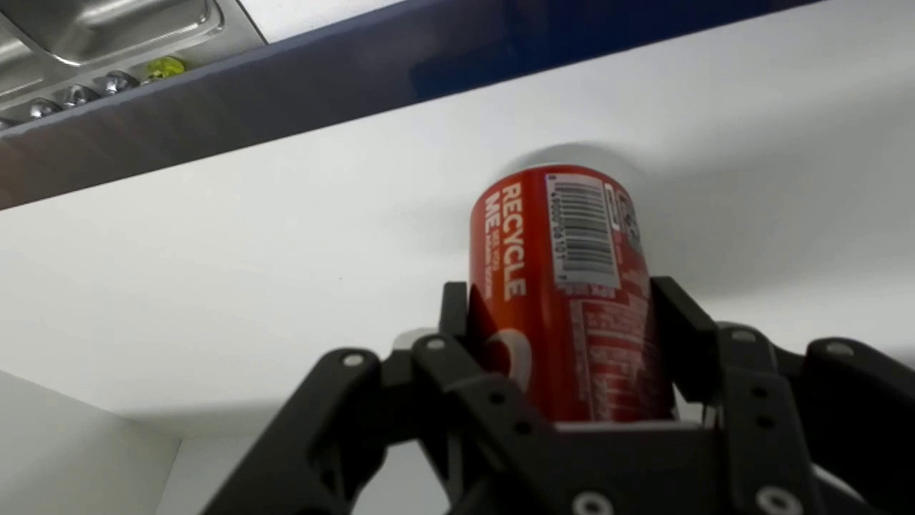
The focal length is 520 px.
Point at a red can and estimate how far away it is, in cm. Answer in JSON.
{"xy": [560, 290], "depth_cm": 14.0}
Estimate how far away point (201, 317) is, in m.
0.298
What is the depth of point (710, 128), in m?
0.170
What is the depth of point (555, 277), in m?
0.142
